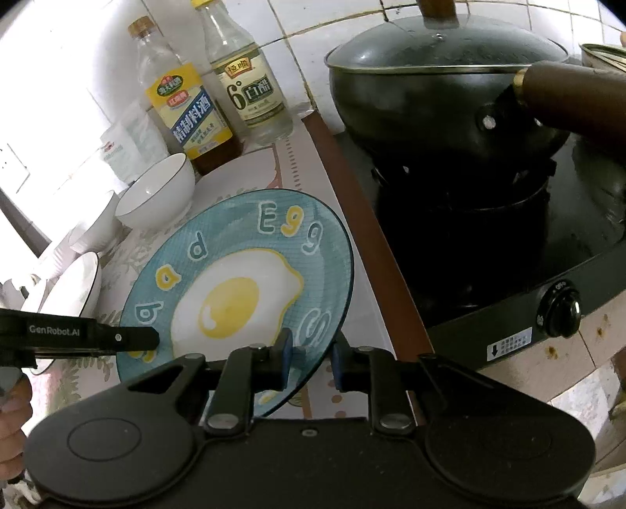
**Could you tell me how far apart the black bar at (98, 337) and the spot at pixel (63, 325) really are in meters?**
0.029

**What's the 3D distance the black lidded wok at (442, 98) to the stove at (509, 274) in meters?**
0.151

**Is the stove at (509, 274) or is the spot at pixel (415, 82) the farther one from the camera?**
stove at (509, 274)

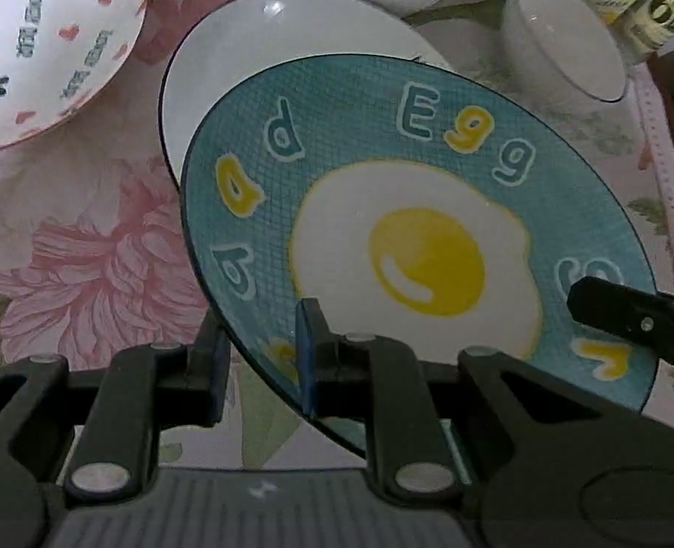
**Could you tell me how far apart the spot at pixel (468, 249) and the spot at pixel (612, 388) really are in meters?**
0.085

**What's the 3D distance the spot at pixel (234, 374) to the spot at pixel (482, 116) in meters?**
0.176

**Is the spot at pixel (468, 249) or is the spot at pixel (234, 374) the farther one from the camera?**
spot at pixel (234, 374)

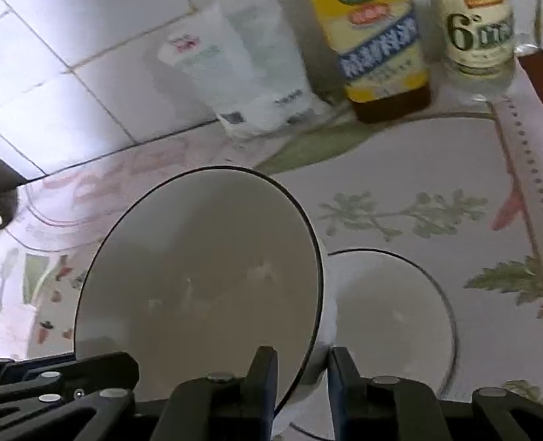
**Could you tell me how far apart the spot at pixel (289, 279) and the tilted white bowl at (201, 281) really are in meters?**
0.044

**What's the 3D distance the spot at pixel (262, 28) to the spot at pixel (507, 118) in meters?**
0.230

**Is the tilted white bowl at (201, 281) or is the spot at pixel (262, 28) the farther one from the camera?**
spot at pixel (262, 28)

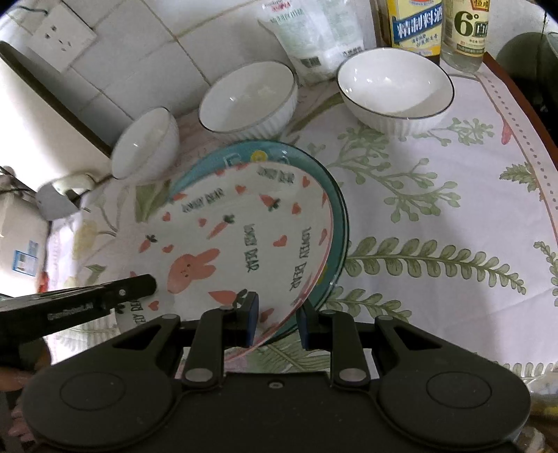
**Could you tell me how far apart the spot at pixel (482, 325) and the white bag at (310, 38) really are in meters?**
0.352

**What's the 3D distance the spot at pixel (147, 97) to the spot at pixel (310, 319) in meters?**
0.415

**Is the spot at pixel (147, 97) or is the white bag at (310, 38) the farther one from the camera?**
spot at pixel (147, 97)

